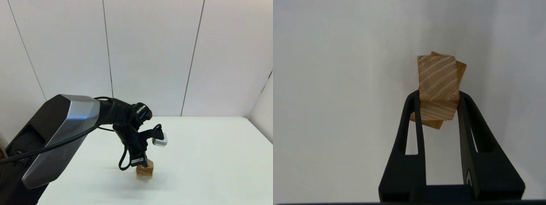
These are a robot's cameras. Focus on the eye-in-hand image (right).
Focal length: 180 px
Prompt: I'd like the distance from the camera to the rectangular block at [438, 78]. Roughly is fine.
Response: Approx. 122 millimeters

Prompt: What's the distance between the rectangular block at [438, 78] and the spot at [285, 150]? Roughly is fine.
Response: Approx. 208 millimeters

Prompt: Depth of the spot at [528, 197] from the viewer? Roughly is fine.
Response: Approx. 219 millimeters

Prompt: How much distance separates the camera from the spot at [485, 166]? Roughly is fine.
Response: Approx. 73 millimeters

